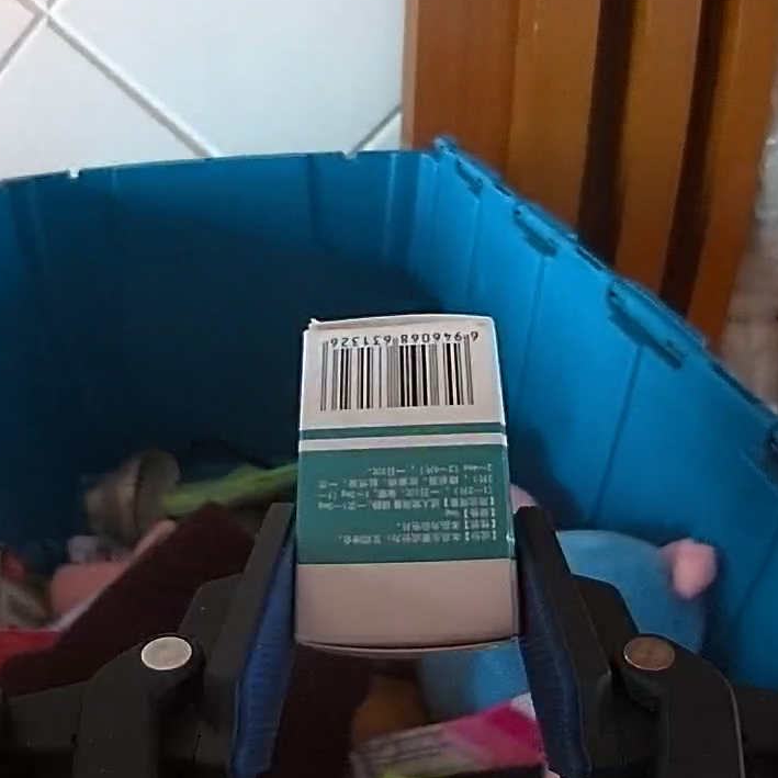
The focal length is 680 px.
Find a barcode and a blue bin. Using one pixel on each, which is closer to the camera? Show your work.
Barcode: pixel (430, 372), depth ~ 11.9 cm
Blue bin: pixel (70, 323), depth ~ 53.9 cm
Depths: 11.9 < 53.9
Closer to the camera: barcode
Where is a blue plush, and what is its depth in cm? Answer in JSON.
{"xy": [461, 684], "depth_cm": 20.7}
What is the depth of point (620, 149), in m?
0.78
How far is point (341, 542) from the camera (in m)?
0.10
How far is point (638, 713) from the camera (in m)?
0.07
